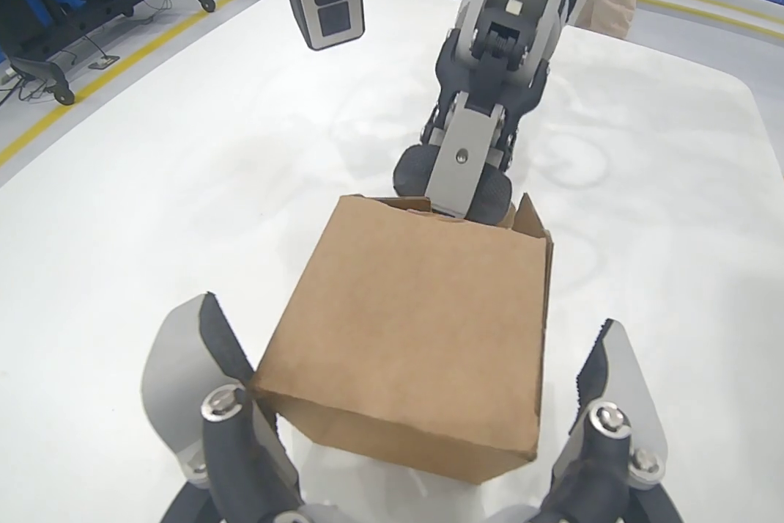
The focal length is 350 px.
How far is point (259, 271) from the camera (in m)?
0.21
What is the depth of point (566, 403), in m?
0.18
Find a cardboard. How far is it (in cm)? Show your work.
Location: (404, 352)
Opposite edges: (278, 323), (543, 343)
Size in pixels = sqrt((543 - 278)^2 + (343 - 323)^2) = 266 px
Actual size: about 8.1 cm
Depth = focal length * actual size / size in pixels = 350 * 8.1 / 266 = 10.7 cm
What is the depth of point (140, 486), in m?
0.15
